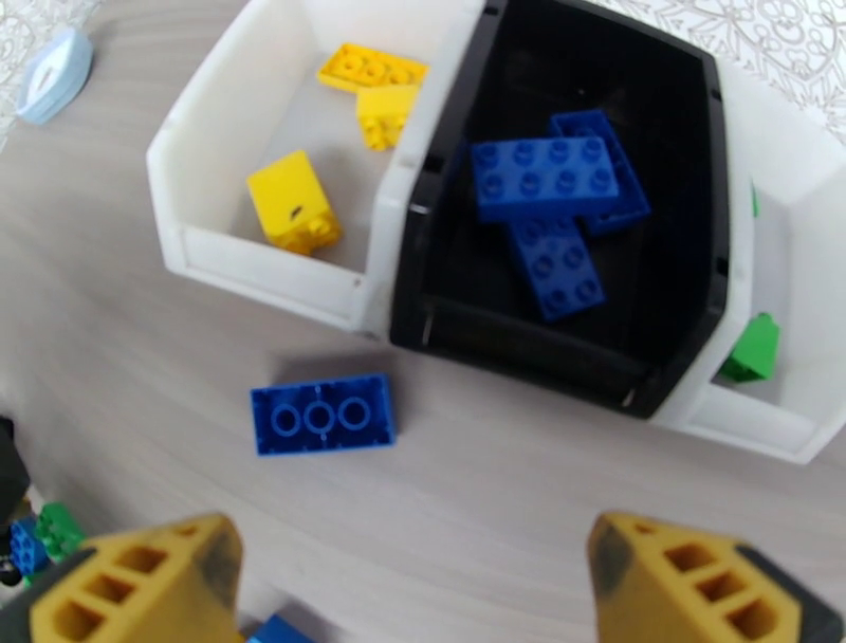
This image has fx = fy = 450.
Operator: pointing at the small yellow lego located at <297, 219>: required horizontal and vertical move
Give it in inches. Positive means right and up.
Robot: -2.3, +1.5
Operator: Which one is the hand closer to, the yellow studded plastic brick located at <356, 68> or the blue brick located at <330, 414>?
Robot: blue brick
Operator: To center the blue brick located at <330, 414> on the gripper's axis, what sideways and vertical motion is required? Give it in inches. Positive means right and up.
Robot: -1.6, -1.4
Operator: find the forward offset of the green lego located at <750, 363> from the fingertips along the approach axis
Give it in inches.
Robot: 3.1
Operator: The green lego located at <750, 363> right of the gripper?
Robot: yes
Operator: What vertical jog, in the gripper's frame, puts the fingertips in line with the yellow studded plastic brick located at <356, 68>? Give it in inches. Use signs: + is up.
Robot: +4.5
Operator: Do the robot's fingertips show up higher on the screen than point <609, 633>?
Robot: yes
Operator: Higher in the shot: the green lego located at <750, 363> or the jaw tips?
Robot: the green lego located at <750, 363>
